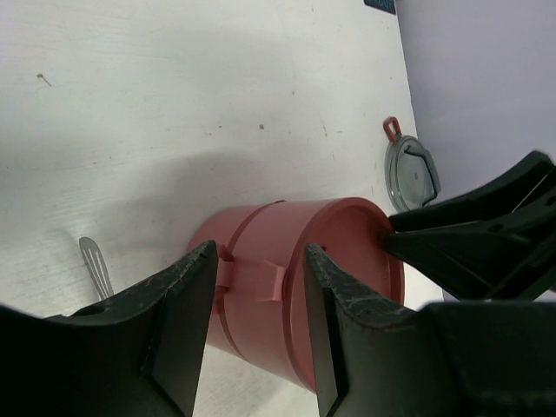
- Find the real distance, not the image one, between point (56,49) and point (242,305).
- 23 centimetres
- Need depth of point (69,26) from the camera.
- 25 centimetres
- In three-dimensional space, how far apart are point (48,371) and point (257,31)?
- 41 centimetres
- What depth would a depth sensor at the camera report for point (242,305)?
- 23 centimetres
